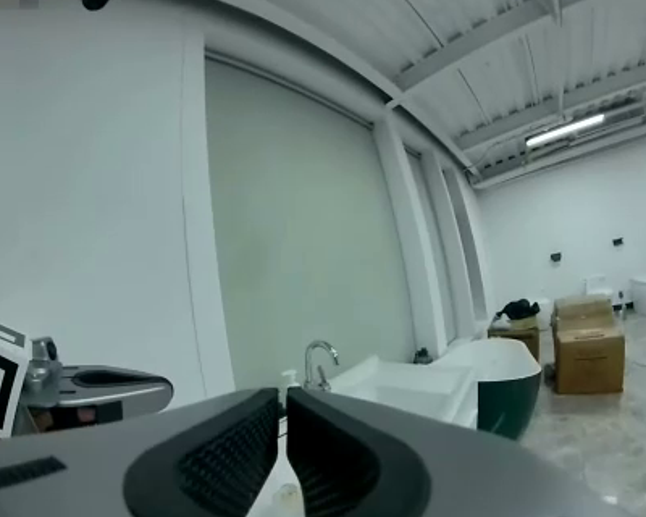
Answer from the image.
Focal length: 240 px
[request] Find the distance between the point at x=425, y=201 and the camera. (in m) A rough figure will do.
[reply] 2.67
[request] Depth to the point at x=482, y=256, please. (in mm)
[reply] 3499
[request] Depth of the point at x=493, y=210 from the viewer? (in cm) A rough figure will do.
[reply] 423
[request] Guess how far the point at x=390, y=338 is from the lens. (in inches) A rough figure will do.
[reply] 63
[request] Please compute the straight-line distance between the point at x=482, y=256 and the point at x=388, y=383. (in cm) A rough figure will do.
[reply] 337
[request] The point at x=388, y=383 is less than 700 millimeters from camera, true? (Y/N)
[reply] N
